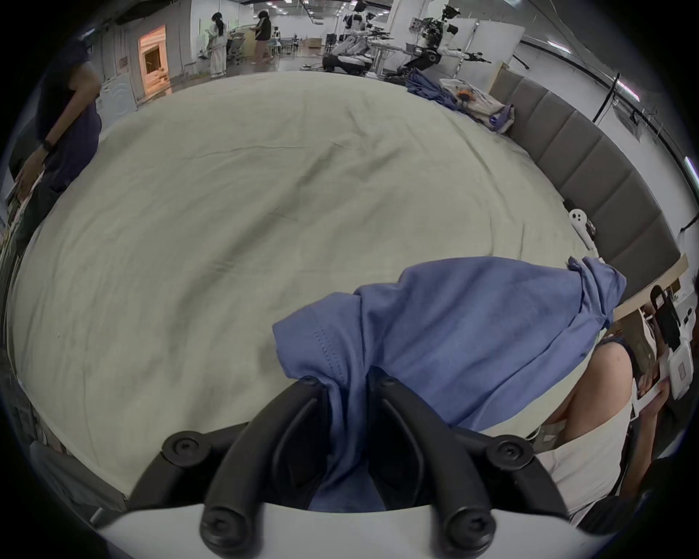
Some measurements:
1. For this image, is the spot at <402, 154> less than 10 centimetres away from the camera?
No
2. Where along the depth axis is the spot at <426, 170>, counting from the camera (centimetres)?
24.5 centimetres
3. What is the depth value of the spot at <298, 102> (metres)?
0.308 metres
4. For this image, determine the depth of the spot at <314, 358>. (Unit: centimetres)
10.0 centimetres
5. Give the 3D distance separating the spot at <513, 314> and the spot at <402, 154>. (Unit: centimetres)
24.5 centimetres
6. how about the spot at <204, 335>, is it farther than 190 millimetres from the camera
No
